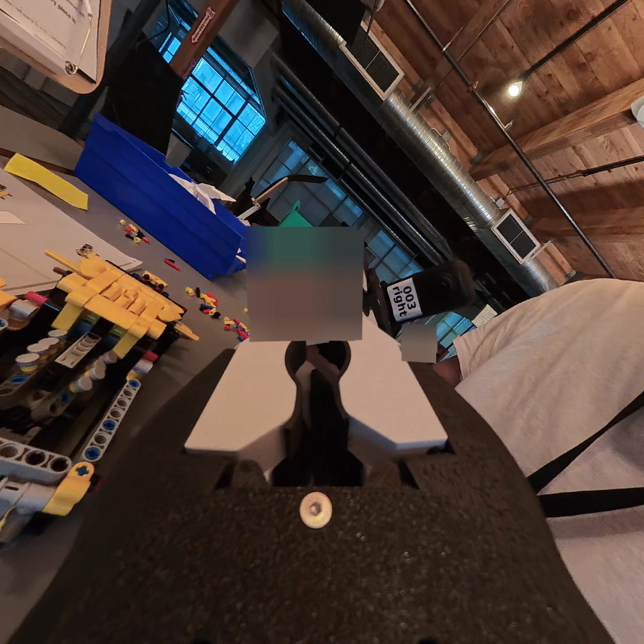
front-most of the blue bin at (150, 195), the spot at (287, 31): The blue bin at (150, 195)
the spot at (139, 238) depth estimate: 0.42m
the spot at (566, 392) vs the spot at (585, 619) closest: The spot at (585, 619)
